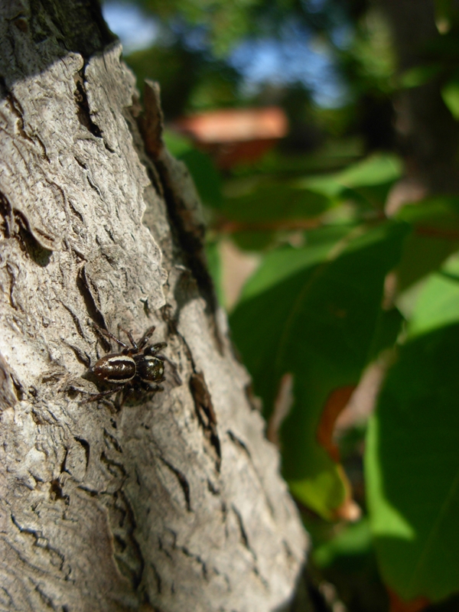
(1) i need the depth for the green leaf at (315, 340)
Solution: It's 0.16 meters away.
